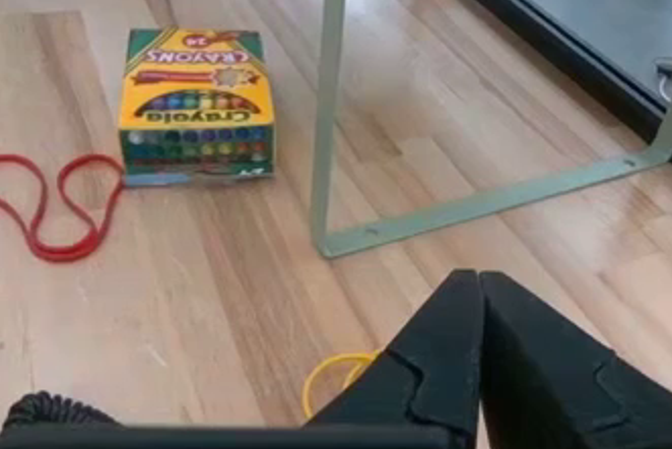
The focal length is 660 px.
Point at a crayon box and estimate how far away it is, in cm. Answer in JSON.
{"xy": [197, 108], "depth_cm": 32.6}
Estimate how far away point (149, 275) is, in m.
0.275
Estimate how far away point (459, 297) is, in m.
0.092
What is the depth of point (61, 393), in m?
0.229
